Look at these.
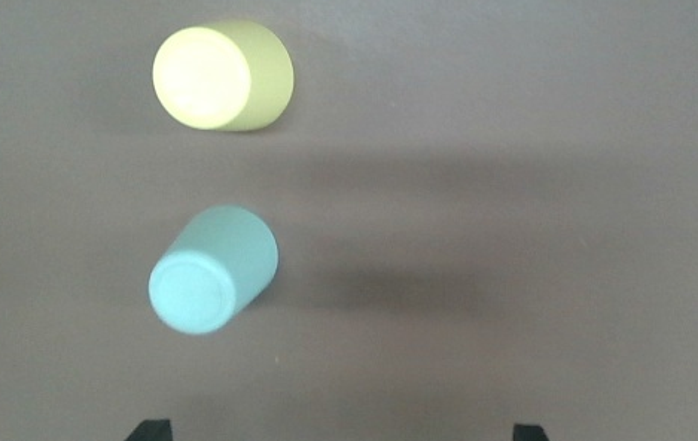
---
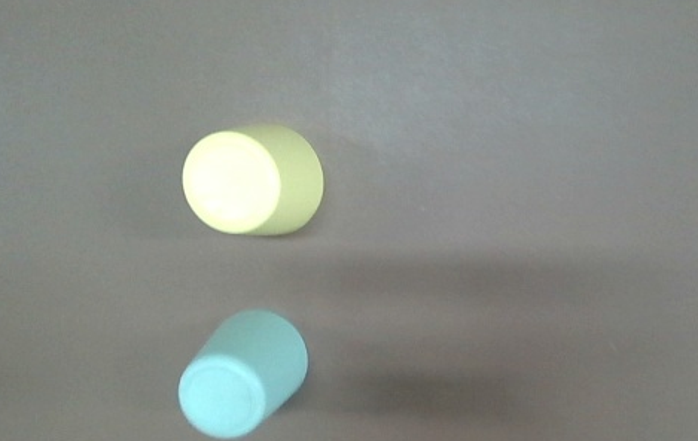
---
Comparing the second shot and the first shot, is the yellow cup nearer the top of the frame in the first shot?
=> Yes.
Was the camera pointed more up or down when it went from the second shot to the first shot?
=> Down.
